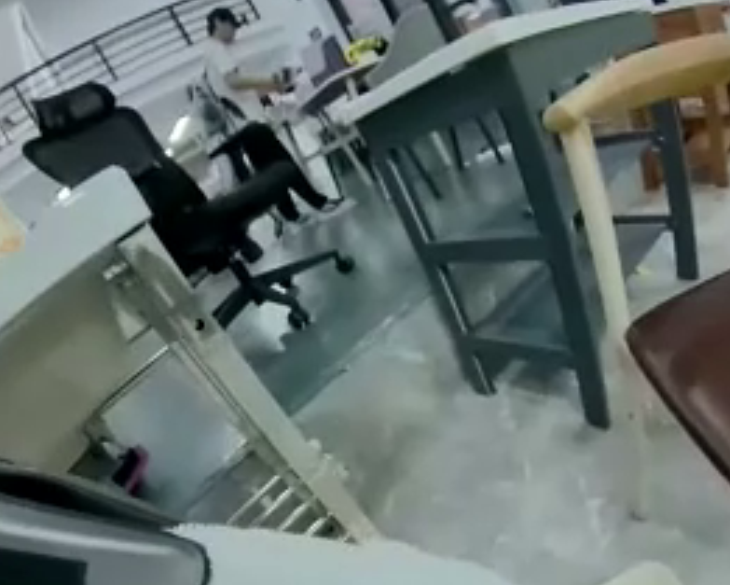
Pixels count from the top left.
(1) Does point (269, 272) appear closer to the camera than point (356, 379) in this picture?
a: No b: Yes
Solution: a: No
(2) nearer the camera? point (365, 71) or point (627, 258)
a: point (627, 258) b: point (365, 71)
Solution: a: point (627, 258)
(3) checking depth order, point (110, 127) or point (392, 446) nearer the camera?
a: point (110, 127) b: point (392, 446)
Solution: b: point (392, 446)
(4) Need depth of point (236, 202) from the camera.
a: 2.35 m b: 1.24 m c: 0.66 m
Solution: b: 1.24 m
